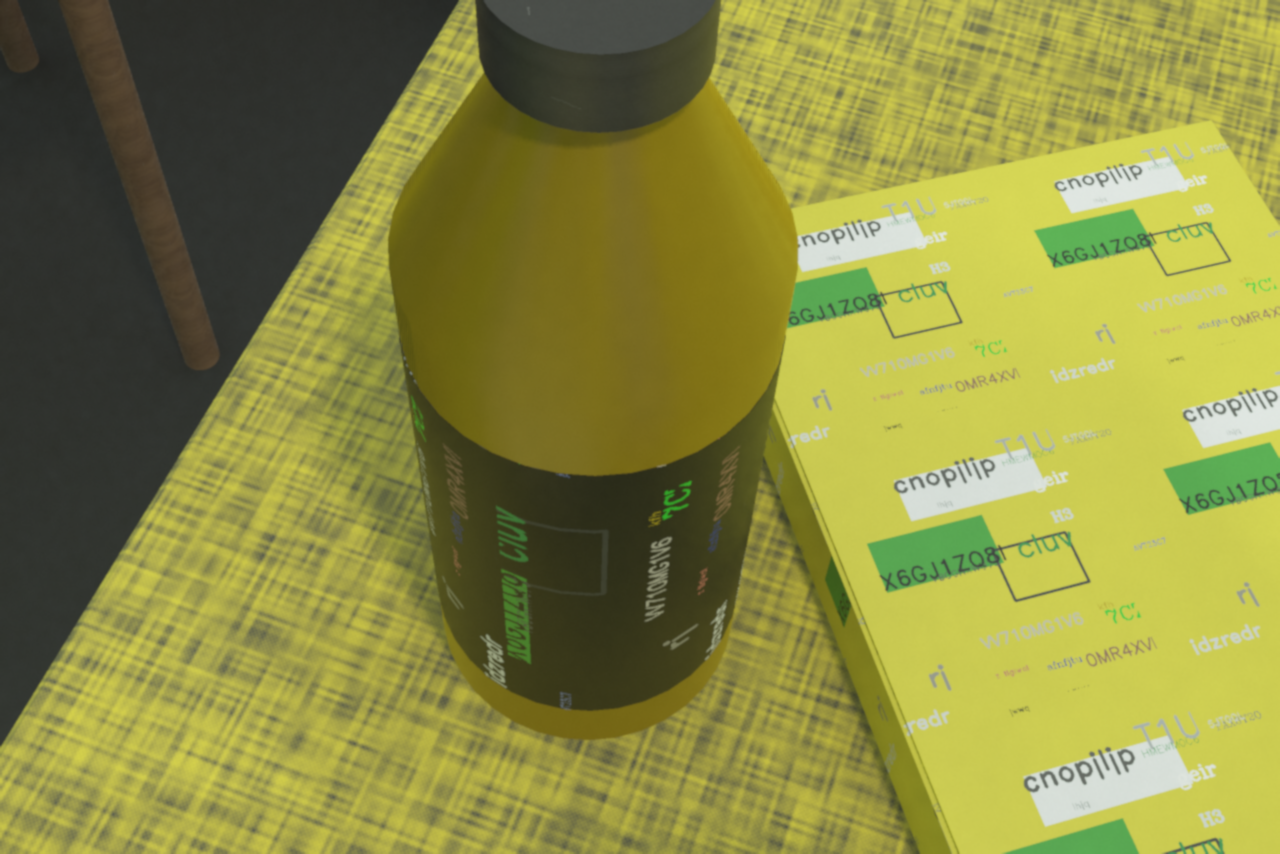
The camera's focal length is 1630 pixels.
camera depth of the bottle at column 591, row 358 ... 218 mm.
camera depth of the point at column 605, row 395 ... 221 mm.
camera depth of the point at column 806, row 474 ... 334 mm.
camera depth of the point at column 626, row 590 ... 269 mm.
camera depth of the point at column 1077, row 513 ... 331 mm.
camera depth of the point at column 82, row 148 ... 1420 mm.
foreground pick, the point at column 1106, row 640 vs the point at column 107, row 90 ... The point at column 1106, row 640.
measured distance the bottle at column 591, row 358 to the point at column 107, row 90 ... 906 mm.
